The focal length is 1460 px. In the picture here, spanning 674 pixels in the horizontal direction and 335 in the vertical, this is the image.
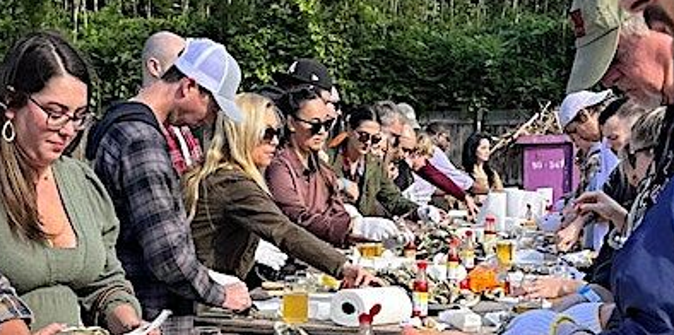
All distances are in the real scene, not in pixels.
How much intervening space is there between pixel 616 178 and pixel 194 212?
3.11m

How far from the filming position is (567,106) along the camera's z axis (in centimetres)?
1185

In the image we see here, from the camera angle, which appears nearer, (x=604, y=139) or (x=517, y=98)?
(x=604, y=139)

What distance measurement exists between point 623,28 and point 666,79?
0.60ft

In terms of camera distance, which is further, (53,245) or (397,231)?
(397,231)

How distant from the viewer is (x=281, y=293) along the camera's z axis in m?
6.98

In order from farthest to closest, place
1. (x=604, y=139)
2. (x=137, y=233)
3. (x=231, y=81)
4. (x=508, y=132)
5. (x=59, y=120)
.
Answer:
(x=508, y=132)
(x=604, y=139)
(x=231, y=81)
(x=137, y=233)
(x=59, y=120)

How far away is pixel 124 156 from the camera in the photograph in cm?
571

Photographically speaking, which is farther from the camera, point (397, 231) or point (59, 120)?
point (397, 231)

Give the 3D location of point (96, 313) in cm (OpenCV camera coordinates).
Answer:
(-84, 51, 509)

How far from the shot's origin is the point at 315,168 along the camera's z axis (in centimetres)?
931

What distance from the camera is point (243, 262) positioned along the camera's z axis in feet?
23.8

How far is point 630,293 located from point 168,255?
120 inches

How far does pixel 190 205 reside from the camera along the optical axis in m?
6.92

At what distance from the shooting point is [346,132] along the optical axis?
40.4ft

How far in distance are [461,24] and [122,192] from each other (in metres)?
16.1

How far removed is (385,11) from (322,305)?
50.8 feet

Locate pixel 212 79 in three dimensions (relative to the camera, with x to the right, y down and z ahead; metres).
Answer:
(-0.56, -0.40, 6.63)

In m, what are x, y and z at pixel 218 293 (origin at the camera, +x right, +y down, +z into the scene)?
(-0.49, 0.52, 6.01)

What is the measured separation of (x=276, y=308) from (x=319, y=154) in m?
3.09

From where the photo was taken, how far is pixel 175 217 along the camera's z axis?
5721 mm

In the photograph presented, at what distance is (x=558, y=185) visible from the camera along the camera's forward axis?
1399 cm

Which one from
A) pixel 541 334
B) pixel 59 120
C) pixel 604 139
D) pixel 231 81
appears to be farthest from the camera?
pixel 604 139
